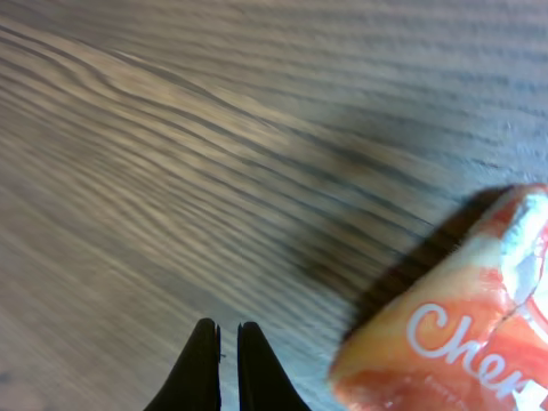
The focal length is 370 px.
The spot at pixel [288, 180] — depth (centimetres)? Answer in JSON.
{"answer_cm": 13.1}
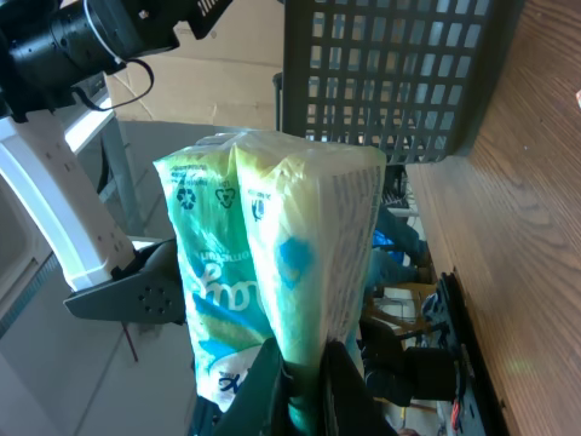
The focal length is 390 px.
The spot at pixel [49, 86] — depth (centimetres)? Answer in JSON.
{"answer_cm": 37.1}
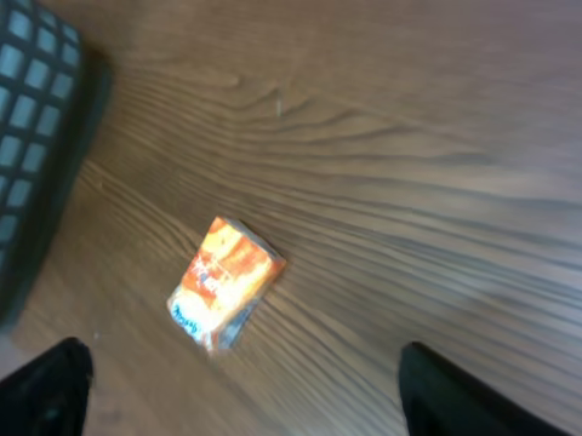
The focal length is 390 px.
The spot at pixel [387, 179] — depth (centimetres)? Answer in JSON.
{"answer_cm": 23.3}
